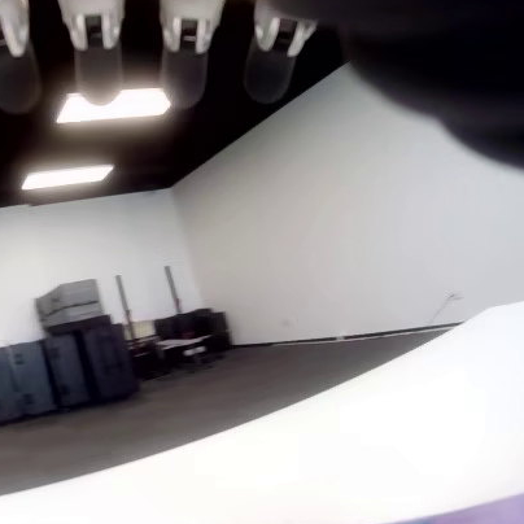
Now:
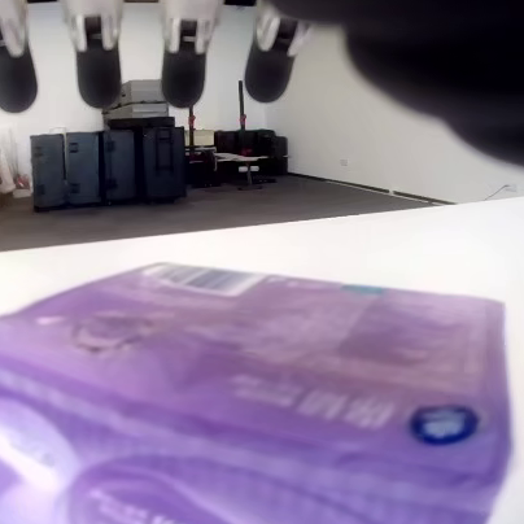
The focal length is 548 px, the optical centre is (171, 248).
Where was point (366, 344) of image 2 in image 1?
out of view
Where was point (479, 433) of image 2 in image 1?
out of view
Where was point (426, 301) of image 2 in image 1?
out of view
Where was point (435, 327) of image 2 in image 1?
out of view
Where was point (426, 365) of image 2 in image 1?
out of view
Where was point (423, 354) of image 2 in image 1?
out of view
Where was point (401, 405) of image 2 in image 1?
out of view
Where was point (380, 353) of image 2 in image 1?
out of view
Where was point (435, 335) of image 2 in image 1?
out of view
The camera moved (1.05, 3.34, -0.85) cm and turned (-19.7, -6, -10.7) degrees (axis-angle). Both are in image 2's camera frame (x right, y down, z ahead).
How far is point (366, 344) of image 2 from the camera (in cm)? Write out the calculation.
Match in image 1: out of view, so can't triangulate
Depth ≈ 10.4 cm
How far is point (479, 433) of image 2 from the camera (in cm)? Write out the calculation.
Match in image 1: out of view, so can't triangulate
Depth ≈ 6.9 cm
